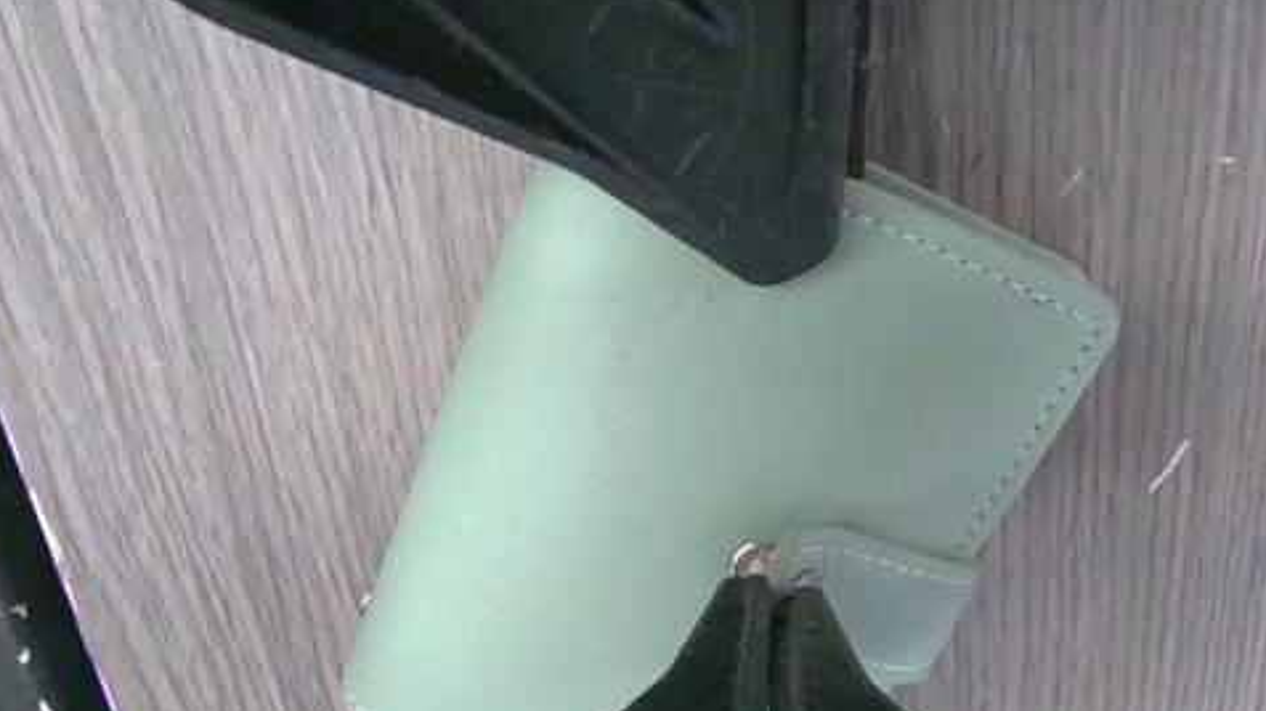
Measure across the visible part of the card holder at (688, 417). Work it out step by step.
Actual span ~ 7.7 cm
Edges: (449, 385), (964, 598)
Span in the image = sqrt((964 - 449)**2 + (598 - 385)**2) = 557 px
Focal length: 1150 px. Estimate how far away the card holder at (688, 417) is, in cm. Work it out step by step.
Distance from the camera = focal length * actual span / span in the image = 1150 * 7.7 / 557 = 15.9 cm
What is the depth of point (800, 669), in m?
0.107
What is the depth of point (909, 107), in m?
0.154
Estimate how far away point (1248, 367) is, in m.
0.172
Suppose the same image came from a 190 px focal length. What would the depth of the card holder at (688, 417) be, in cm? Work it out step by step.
Distance from the camera = focal length * actual span / span in the image = 190 * 7.7 / 557 = 2.6 cm
